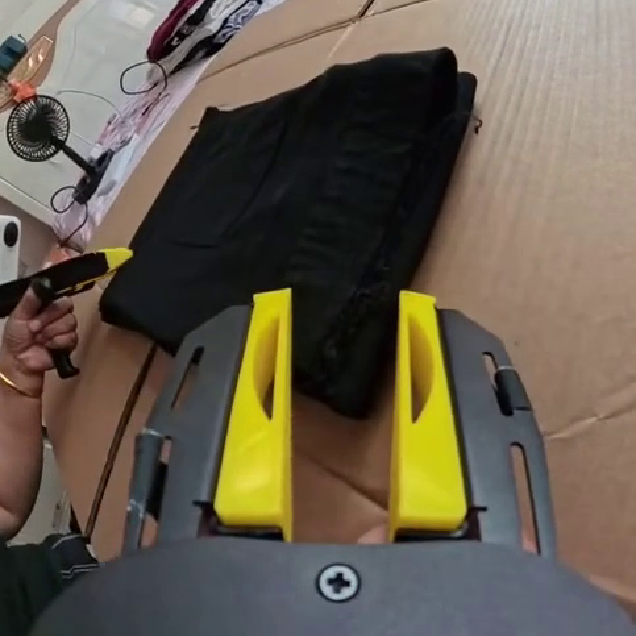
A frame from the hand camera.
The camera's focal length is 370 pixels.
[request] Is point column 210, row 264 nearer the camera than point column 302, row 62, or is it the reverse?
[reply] point column 210, row 264
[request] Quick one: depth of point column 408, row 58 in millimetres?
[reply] 182
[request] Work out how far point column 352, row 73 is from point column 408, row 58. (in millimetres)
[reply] 41
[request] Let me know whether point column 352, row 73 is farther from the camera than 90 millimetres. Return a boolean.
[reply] True
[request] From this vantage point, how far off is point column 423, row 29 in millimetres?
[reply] 301
